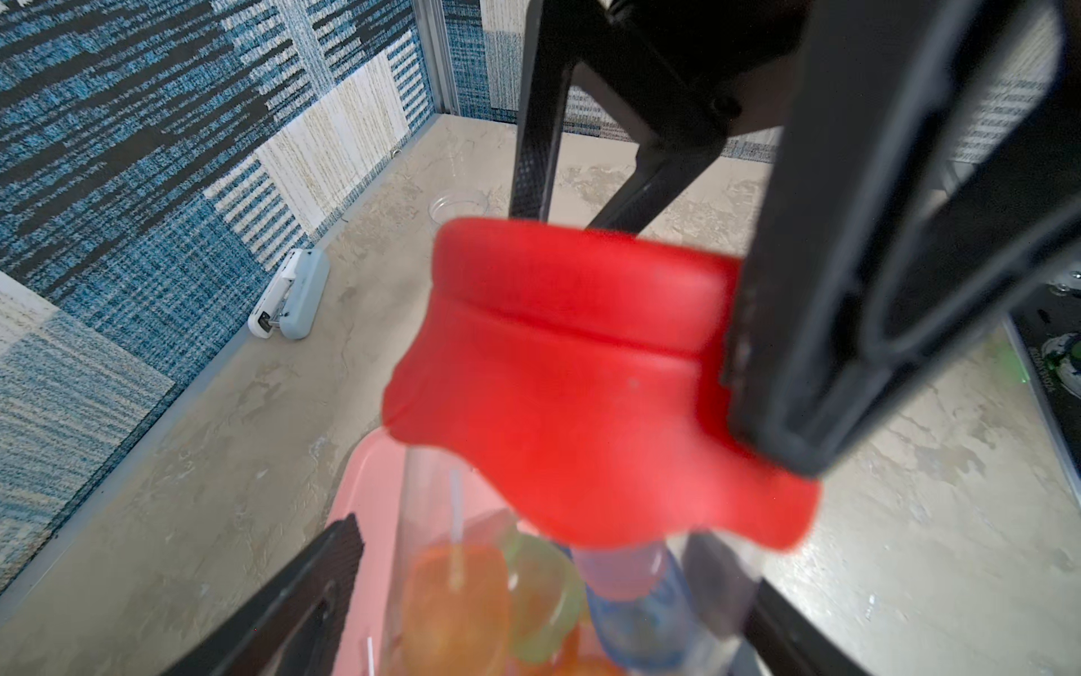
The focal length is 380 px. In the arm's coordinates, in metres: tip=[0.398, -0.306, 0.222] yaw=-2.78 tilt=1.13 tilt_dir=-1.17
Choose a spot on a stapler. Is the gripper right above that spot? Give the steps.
Stapler: at (289, 293)
Spot straight below the gripper: (550, 602)
Error right in the picture ≈ -0.253 m
Error up in the picture ≈ 0.247 m
Picture right, in the arm's axes = (cos(yaw), sin(yaw)) = (cos(-2.78), sin(-2.78)) = (-0.935, -0.354)
Picture up, in the arm's axes = (-sin(yaw), cos(yaw)) = (0.354, -0.935)
Move = error right × picture right + error up × picture up = -0.253 × (-0.935, -0.354) + 0.247 × (0.354, -0.935) = (0.324, -0.141) m
Target = tip + move = (0.398, -0.306) + (0.324, -0.141) = (0.722, -0.447) m
Distance to move = √(0.324² + (-0.141)²) = 0.353 m
Lined up (within 0.02 m)? 0.353 ≥ 0.02, so no
